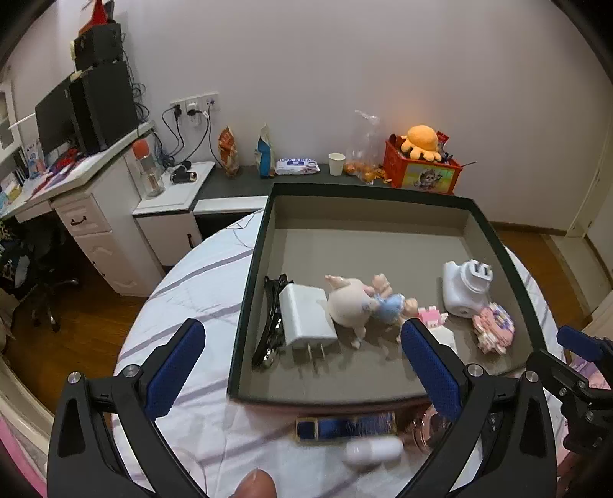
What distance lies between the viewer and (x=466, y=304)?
0.19 metres

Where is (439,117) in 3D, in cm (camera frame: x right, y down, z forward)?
(68.2, -66.3, 87.8)

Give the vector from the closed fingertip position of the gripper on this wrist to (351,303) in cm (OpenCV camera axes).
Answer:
(4.0, 0.5, 4.9)

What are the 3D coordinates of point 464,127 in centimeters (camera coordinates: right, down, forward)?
(86.0, -65.4, 89.1)

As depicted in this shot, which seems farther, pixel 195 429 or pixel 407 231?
pixel 407 231

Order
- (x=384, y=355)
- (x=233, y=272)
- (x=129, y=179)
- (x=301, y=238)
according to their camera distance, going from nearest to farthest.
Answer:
1. (x=384, y=355)
2. (x=233, y=272)
3. (x=301, y=238)
4. (x=129, y=179)

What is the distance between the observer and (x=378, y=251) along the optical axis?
275 millimetres

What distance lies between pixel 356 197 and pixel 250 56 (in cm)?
91.6

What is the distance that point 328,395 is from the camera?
0.17 metres

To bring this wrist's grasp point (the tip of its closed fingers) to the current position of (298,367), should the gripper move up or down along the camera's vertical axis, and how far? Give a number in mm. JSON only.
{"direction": "down", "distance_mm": 64}

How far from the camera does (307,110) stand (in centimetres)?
91.6

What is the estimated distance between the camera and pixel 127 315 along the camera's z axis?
96.8cm

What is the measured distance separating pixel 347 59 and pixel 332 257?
949 millimetres

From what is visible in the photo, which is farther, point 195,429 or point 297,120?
point 297,120

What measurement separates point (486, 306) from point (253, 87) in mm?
1080

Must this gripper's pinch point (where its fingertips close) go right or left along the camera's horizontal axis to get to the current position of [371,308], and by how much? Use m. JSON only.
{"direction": "right", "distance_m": 0.057}

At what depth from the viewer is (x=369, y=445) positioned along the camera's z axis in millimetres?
115

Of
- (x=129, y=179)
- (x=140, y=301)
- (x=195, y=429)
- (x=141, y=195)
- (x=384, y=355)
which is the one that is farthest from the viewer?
(x=140, y=301)

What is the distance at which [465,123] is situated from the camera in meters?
0.87

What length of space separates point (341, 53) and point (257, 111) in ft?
1.50

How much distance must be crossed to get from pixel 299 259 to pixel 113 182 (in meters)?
0.89

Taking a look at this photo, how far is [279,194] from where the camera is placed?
281 millimetres

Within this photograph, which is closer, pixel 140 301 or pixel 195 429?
pixel 195 429

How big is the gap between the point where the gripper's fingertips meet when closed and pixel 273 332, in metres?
0.08

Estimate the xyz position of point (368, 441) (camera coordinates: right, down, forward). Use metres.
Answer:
(0.046, 0.129, 0.117)

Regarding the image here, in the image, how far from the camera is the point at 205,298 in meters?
0.23
